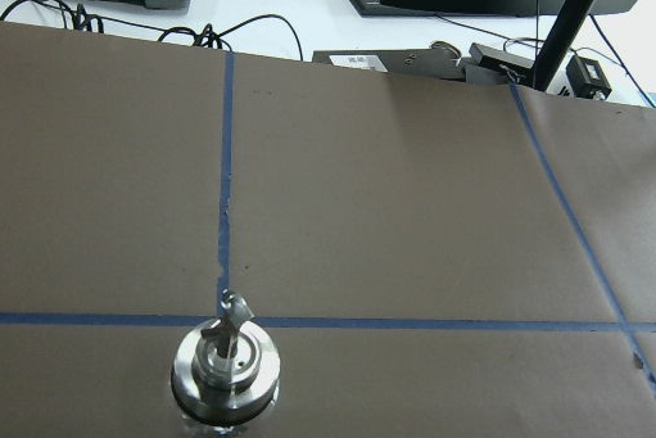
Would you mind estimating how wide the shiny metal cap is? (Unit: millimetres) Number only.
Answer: 52
